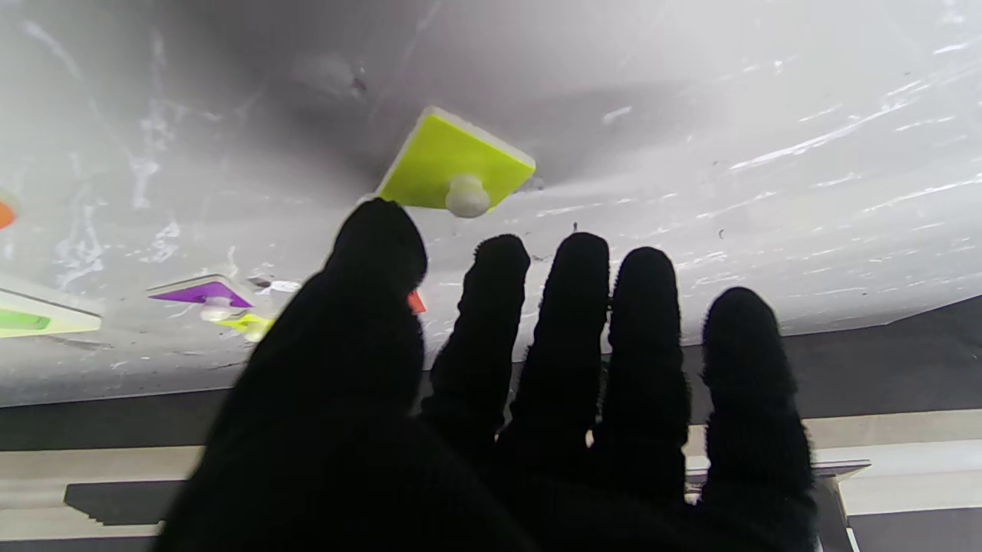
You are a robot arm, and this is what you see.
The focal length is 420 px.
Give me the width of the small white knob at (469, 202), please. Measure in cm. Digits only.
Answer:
1.3
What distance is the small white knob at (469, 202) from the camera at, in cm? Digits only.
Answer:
12.8
